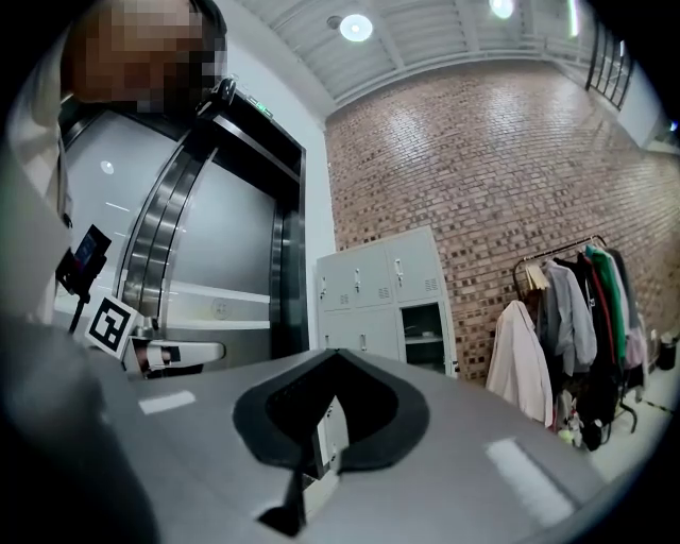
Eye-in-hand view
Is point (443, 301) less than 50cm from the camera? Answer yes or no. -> no
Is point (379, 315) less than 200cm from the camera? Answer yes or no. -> yes
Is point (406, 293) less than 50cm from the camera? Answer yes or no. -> no
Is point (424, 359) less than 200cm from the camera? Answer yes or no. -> yes
